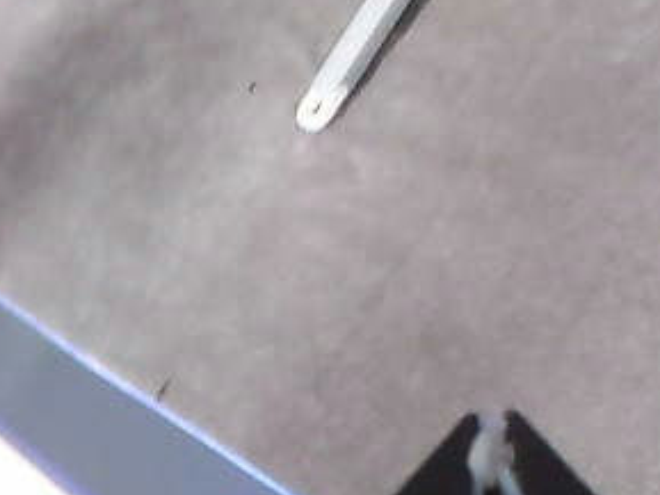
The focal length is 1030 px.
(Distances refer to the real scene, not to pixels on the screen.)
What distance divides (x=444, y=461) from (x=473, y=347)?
28.9cm

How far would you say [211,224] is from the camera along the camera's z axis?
50.2 cm

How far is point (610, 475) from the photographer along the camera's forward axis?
1.145ft

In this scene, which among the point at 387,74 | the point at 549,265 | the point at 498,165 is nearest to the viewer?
the point at 549,265

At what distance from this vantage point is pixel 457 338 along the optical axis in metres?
0.405

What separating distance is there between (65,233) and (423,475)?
466 mm

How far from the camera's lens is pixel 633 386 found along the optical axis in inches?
14.09

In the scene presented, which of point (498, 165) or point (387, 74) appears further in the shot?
point (387, 74)

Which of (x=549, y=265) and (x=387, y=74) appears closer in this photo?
(x=549, y=265)

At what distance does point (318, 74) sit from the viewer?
50.4cm

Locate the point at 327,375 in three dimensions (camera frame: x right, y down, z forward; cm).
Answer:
(-0.1, 5.3, 43.0)

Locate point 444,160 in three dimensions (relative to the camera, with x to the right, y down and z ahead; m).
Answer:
(0.049, -0.038, 0.446)

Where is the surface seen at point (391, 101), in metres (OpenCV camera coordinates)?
(0.028, -0.068, 0.477)

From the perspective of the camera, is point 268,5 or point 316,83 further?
point 268,5

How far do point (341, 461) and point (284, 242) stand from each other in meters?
0.111

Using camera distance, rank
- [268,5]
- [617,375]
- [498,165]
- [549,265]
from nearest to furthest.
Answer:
[617,375], [549,265], [498,165], [268,5]

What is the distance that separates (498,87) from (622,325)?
13.1 centimetres

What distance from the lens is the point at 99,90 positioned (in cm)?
59.1

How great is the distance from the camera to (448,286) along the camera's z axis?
16.41 inches

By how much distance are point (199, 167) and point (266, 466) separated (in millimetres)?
165

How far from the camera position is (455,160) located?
1.454 ft

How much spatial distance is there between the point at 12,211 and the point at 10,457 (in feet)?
0.467

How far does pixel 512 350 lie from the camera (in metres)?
0.389
